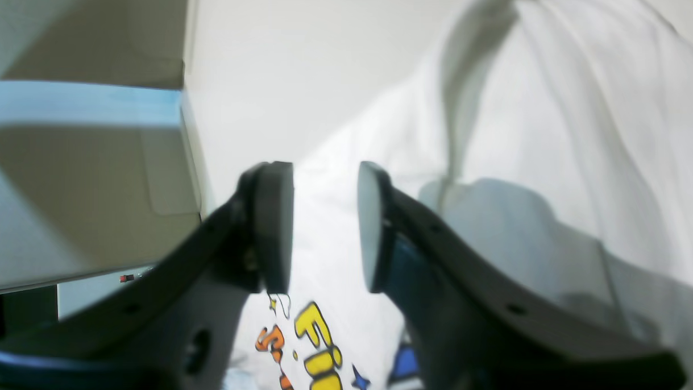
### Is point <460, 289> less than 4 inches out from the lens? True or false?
true

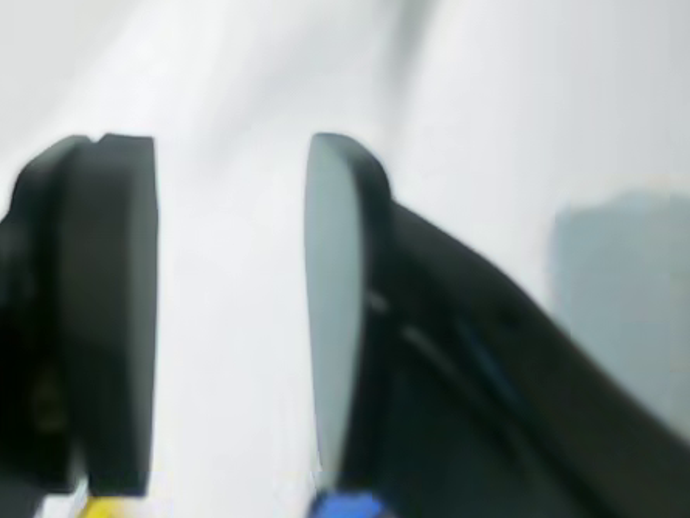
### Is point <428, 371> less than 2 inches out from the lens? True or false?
false

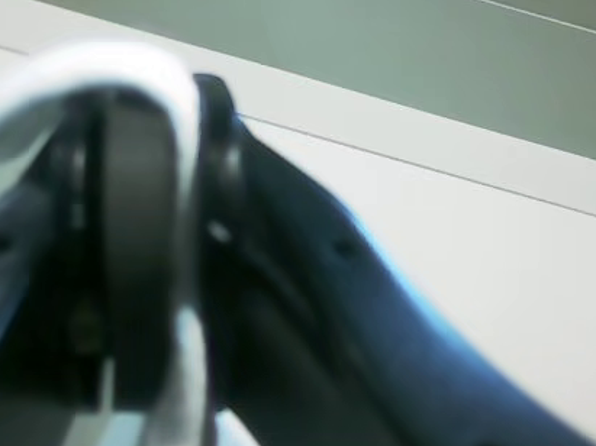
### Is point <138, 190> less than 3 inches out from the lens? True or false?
false

